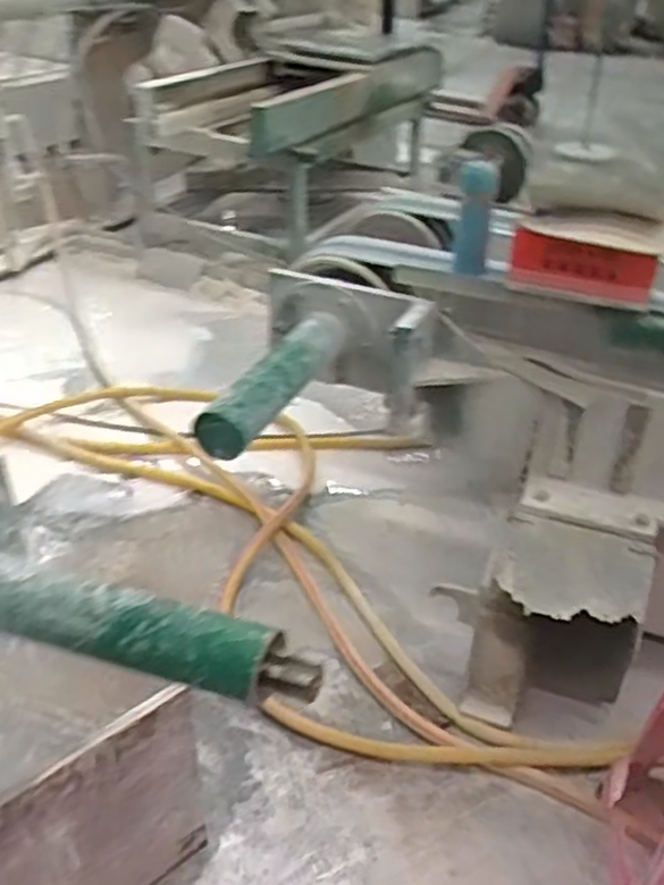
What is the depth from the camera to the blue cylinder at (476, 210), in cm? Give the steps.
Opposite edges: (480, 159), (472, 276)
Real size parallel to the image plane ≈ 21.3 cm
Apparent size = √((480 − 472)² + (276 − 159)²) = 117 px
Focal length ≈ 790 px
Depth = focal length × real size ÷ apparent size = 790 × 21.3 ÷ 117 = 143.8 cm
